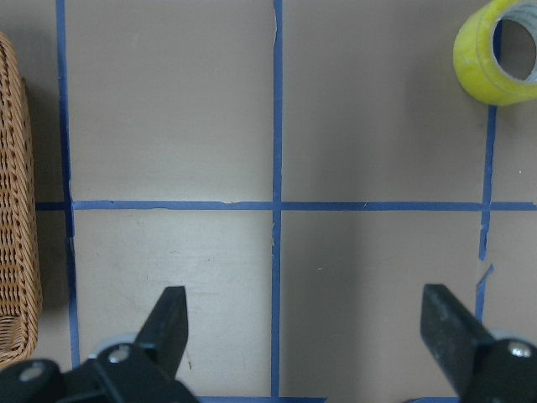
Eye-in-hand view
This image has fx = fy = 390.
which direction does the tape at (482, 75) need to go to line up with the gripper, right or left as seen in the picture?
left
To place the tape at (482, 75) at the wicker basket at (19, 268), which direction across the image would it travel, left or right?
left
In this photo, which way must the tape at (482, 75) travel vertically to reach the wicker basket at (19, 268): up or down?
down
would the gripper's fingertips end up beyond the tape at (482, 75) after going 0.2 m forward? Answer yes or no.
no
Assess: does a 0.45 m forward motion of the gripper take the fingertips past the wicker basket at (19, 268)? Answer yes or no.
yes
